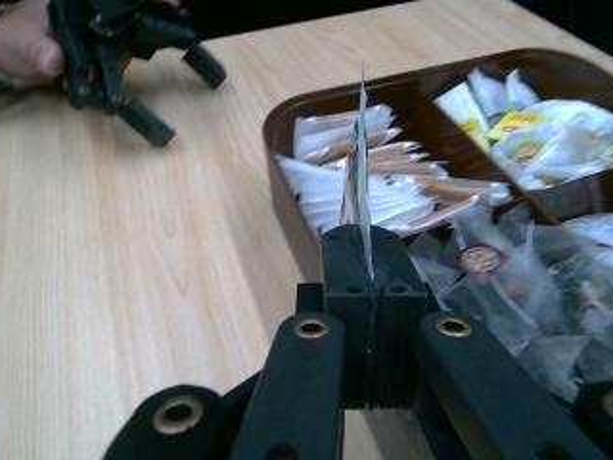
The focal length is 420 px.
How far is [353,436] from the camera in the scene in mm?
199

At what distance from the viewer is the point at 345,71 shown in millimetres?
418

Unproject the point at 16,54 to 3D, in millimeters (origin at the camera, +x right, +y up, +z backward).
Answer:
(-233, 141, -342)

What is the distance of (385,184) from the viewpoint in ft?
0.765

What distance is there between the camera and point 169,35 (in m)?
0.363

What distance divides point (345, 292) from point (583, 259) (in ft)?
0.554

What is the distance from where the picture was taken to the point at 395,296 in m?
0.076

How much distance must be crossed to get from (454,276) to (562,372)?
0.058 meters

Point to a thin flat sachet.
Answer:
[357, 163]

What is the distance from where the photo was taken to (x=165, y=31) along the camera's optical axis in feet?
1.175

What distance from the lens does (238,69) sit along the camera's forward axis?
42.4 centimetres

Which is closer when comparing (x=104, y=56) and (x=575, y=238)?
(x=575, y=238)

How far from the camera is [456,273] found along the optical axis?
0.640ft

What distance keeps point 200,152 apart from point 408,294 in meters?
0.295

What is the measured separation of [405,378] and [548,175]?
0.729 feet

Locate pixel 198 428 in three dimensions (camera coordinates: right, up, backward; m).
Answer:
(-0.014, -0.025, -0.054)

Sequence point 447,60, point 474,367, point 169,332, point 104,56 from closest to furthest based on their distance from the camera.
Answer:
point 474,367 < point 169,332 < point 104,56 < point 447,60

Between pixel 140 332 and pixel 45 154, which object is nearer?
pixel 140 332
